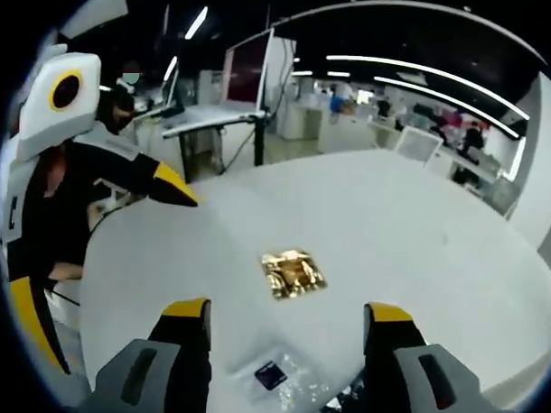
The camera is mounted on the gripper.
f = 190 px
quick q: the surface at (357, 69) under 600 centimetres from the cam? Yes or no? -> Yes.
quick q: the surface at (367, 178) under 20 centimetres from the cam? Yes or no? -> No.
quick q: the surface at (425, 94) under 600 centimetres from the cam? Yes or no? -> Yes.
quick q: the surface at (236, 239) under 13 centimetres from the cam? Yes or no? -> No.
